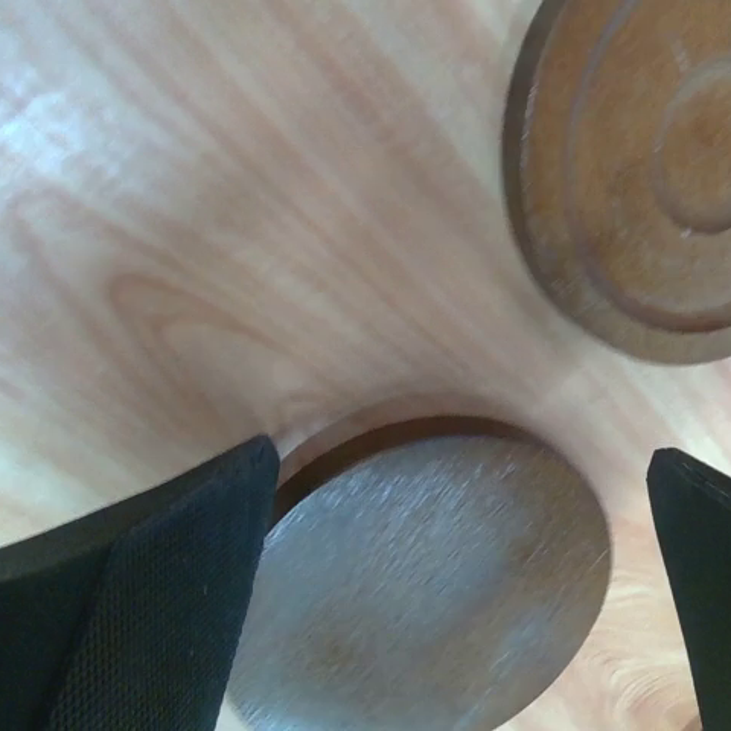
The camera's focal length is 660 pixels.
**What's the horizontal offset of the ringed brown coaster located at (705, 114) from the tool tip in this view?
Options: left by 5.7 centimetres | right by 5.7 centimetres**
right by 5.7 centimetres

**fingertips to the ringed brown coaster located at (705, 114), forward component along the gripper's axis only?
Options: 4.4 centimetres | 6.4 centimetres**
6.4 centimetres

